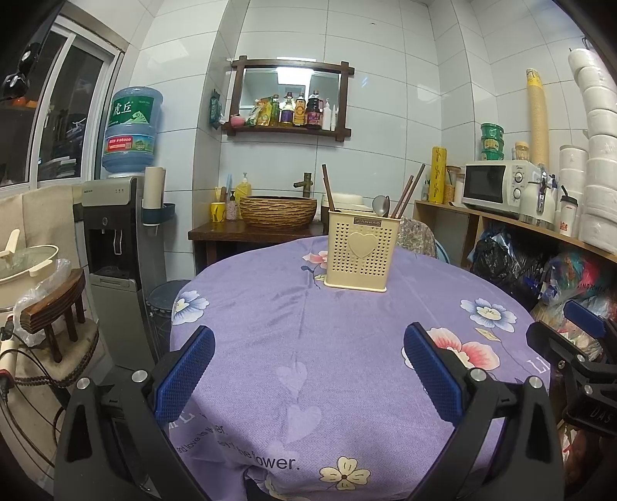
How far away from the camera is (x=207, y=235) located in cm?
95.8

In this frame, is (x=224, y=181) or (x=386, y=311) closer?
(x=386, y=311)

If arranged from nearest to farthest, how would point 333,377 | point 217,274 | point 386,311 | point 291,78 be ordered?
point 333,377 < point 386,311 < point 217,274 < point 291,78

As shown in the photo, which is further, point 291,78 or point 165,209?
point 291,78

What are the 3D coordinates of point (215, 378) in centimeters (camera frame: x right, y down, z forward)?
(-10.2, 13.0, 22.0)

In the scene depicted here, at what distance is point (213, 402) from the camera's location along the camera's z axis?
187mm

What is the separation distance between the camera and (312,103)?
1141 mm

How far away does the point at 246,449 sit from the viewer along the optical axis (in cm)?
14.8

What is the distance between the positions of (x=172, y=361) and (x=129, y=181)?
89.6cm

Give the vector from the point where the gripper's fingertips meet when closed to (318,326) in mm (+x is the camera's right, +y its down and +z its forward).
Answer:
(15, 65, 212)

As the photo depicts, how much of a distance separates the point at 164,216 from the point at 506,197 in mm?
1470

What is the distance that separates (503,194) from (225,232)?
1260 mm

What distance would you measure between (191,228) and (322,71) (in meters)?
1.243

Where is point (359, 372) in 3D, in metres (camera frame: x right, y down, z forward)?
(0.059, 0.133, 0.251)

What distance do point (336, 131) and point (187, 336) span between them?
4.359 feet

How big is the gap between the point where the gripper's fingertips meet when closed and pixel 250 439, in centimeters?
13.3

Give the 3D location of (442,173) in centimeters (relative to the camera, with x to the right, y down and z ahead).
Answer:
(81.3, -52.1, 120.4)

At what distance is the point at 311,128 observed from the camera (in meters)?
1.197

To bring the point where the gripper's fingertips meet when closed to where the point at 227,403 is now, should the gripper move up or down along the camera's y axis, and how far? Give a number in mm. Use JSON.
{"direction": "down", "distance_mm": 106}

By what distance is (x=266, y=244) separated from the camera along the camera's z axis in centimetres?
109.0

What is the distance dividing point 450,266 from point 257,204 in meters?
0.798

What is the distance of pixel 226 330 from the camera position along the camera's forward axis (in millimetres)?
306

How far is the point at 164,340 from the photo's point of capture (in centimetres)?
83.0

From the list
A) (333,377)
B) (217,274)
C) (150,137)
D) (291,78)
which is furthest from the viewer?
(291,78)

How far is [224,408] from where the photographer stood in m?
0.183

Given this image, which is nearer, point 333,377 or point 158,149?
point 333,377

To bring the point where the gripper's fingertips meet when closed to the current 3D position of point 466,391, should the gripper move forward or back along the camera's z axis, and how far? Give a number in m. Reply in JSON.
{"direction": "back", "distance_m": 0.072}
